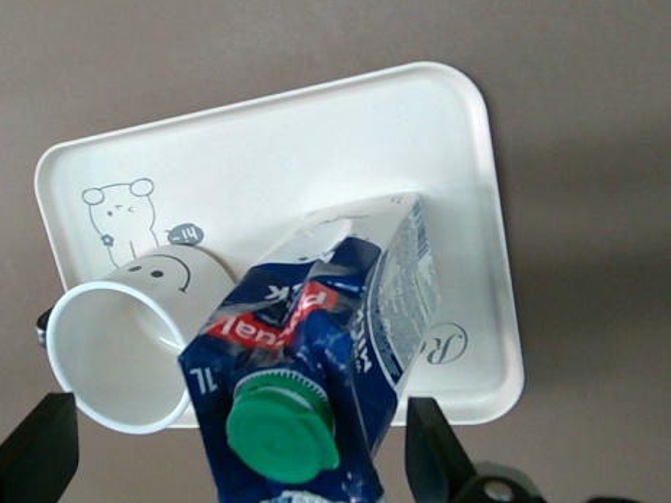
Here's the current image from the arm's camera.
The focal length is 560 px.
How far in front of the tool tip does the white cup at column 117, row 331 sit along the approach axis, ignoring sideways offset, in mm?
215
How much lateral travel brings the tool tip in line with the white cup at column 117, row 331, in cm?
left: 10.1
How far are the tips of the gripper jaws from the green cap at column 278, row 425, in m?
0.010
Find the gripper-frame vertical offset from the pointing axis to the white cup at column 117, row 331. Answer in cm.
down: 5.0
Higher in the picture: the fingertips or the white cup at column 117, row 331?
the white cup at column 117, row 331
